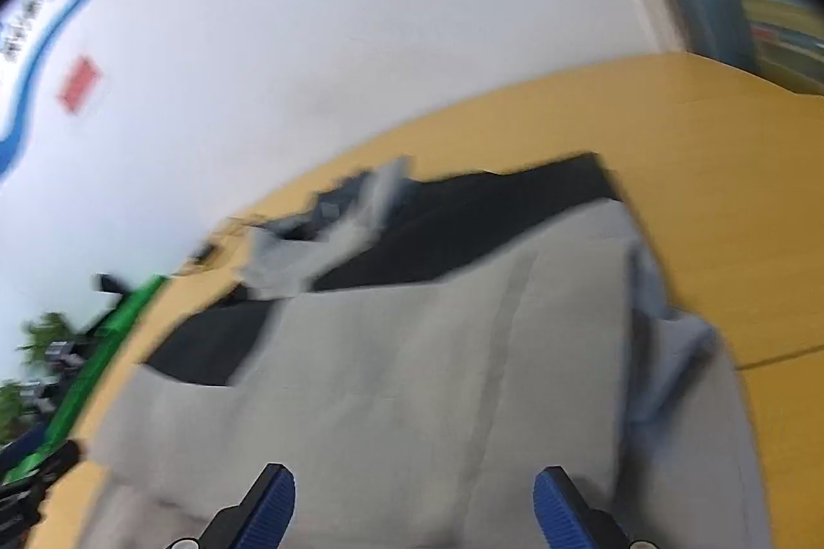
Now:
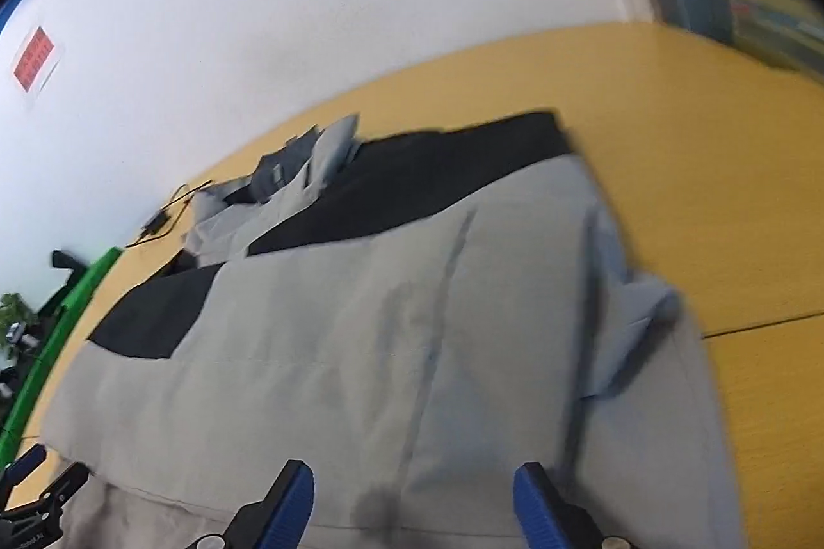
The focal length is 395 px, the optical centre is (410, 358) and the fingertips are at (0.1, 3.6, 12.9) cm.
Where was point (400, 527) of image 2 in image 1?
[460, 544]
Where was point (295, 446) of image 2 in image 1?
[362, 471]
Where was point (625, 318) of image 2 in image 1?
[667, 353]
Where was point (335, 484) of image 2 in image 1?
[398, 504]
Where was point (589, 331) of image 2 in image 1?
[634, 367]
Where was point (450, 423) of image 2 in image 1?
[509, 453]
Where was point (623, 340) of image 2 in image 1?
[666, 374]
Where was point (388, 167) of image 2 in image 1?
[444, 210]
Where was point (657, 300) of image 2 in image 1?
[695, 335]
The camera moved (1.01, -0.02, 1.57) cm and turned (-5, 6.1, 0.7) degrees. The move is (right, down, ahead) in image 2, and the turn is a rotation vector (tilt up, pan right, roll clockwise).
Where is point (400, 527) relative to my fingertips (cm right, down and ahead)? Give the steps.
Match in image 1: (460, 544)
Lens distortion: too large to triangulate
Estimated depth ≈ 13.5 cm
Right of the camera ≈ -0.4 cm
Down from the camera ≈ 6.2 cm
Offset = (right, down, depth) - fingertips = (-0.4, 6.2, 13.5) - (0.1, 3.6, 12.9) = (-0.5, 2.6, 0.6) cm
If I closed now, would that point be between the fingertips? no
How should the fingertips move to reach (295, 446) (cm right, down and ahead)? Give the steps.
Match in image 1: (362, 471)
Lens distortion: too large to triangulate
Estimated depth ≈ 17.6 cm
Right of the camera ≈ -5.4 cm
Down from the camera ≈ 4.1 cm
Offset = (right, down, depth) - fingertips = (-5.4, 4.1, 17.6) - (0.1, 3.6, 12.9) = (-5.5, 0.5, 4.7) cm
If I closed now, would that point be between the fingertips? no
